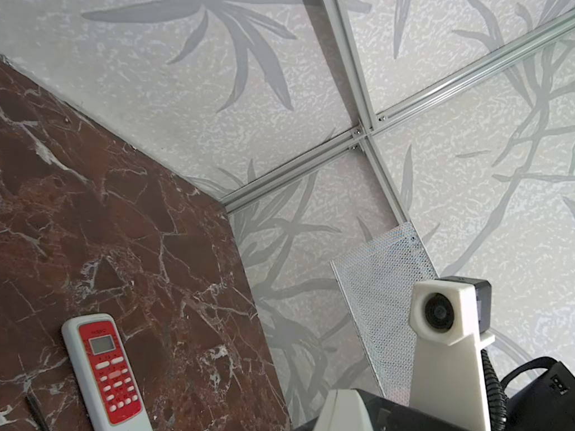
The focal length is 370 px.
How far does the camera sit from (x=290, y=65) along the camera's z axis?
694 mm

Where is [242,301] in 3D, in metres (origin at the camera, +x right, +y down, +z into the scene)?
(-0.083, 0.165, 0.778)

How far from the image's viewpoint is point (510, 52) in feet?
2.603

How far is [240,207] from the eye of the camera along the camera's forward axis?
3.134 ft

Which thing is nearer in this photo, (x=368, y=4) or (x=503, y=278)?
(x=368, y=4)

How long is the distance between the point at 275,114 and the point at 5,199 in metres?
0.471

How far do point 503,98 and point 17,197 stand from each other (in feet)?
2.827

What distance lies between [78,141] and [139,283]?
0.630ft

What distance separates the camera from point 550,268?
0.660 meters

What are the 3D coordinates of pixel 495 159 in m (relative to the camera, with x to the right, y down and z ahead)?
(0.454, -0.116, 0.761)

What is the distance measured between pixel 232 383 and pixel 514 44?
872mm

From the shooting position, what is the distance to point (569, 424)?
19.5cm

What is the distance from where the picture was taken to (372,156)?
33.25 inches

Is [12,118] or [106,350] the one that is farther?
[12,118]

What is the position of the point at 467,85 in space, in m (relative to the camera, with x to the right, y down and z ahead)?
(0.414, -0.277, 0.822)

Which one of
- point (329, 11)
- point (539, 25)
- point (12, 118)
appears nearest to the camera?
point (12, 118)

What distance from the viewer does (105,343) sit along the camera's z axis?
1.341ft

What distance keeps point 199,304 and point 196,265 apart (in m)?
0.072

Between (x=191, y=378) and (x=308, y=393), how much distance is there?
0.345 metres

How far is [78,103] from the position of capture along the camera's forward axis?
60.2 centimetres

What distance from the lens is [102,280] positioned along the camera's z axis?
1.559 ft

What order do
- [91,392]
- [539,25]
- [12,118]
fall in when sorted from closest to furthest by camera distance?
[91,392]
[12,118]
[539,25]
